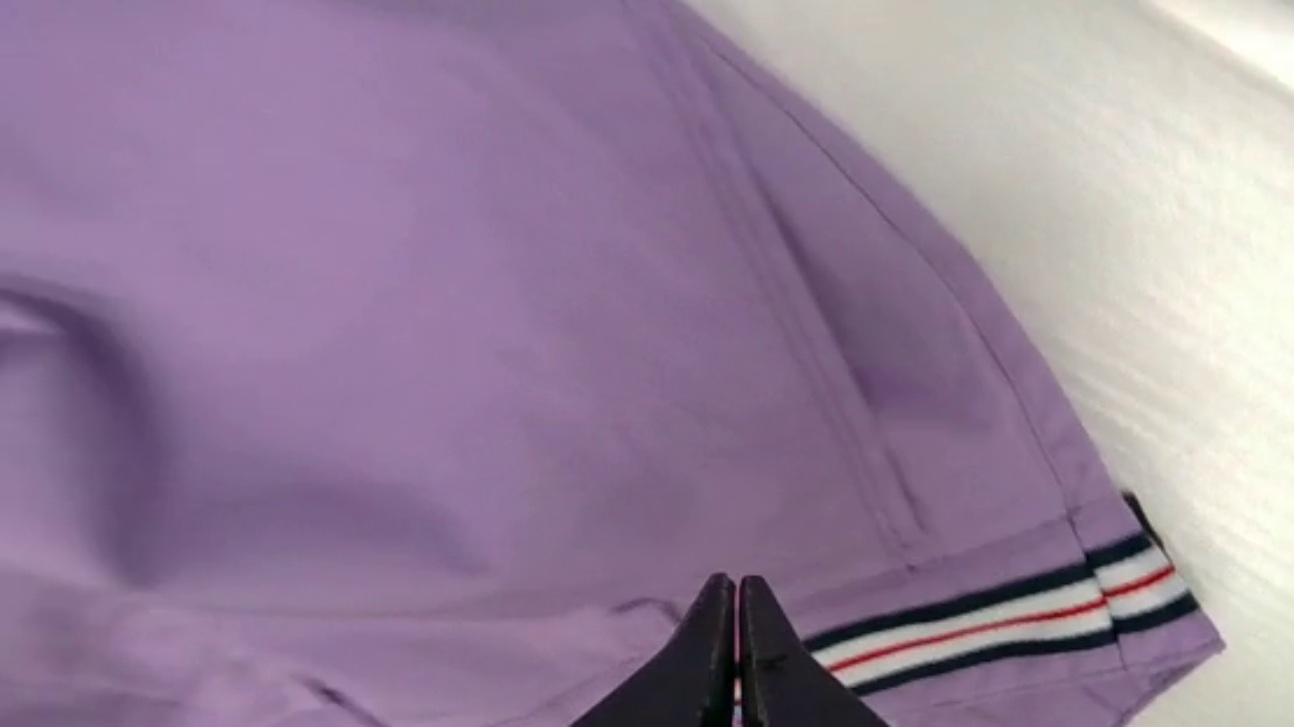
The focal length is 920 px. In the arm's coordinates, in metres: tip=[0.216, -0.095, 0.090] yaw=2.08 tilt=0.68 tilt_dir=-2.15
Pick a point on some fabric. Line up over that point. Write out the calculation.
Fabric: pixel (453, 313)
Going straight down, the gripper lands at: (837, 485)
Gap right in the image ~ -0.092 m
Gap up in the image ~ 0.036 m
Image right, in the arm's axes = (cos(yaw), sin(yaw)) = (cos(2.08), sin(2.08)) = (-0.487, 0.873)
Image up, in the arm's axes = (-sin(yaw), cos(yaw)) = (-0.873, -0.487)
Move = gap right * image right + gap up * image up = -0.092 * (-0.487, 0.873) + 0.036 * (-0.873, -0.487) = (0.013, -0.098) m
Target = tip + move = (0.216, -0.095) + (0.013, -0.098) = (0.229, -0.193) m
Length of the move = sqrt(0.013**2 + (-0.098)**2) = 0.099 m
Lined up before moving (within 0.02 m)? 0.099 >= 0.02, so no
